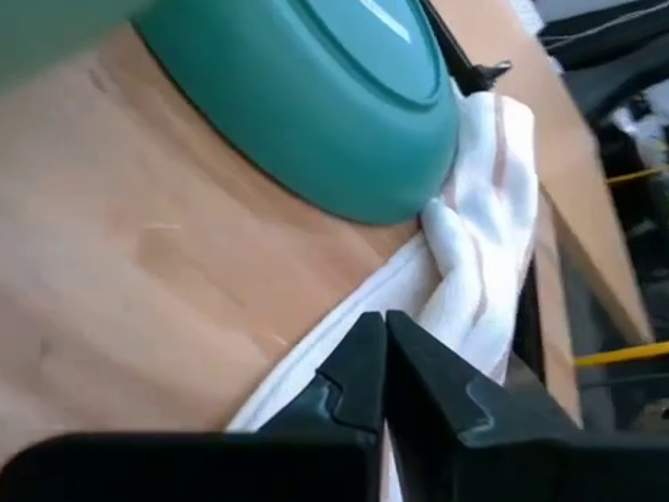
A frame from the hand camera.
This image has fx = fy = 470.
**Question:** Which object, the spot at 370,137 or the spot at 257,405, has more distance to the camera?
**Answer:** The spot at 370,137.

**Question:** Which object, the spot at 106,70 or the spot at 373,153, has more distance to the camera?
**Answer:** The spot at 373,153.

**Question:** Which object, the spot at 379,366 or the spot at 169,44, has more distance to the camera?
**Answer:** The spot at 169,44.

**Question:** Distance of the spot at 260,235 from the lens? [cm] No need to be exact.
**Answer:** Around 19 centimetres.

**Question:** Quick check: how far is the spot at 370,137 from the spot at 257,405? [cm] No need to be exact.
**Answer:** Around 12 centimetres.

